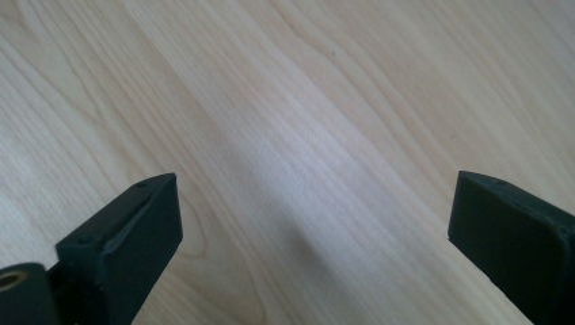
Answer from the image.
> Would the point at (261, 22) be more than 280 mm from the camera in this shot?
No
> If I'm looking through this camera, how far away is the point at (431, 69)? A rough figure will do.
Around 19 cm
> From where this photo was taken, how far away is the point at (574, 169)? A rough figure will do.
Around 21 cm
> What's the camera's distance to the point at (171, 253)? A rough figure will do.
Around 8 cm
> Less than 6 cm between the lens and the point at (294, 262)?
No
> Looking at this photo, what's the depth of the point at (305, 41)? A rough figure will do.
Around 16 cm
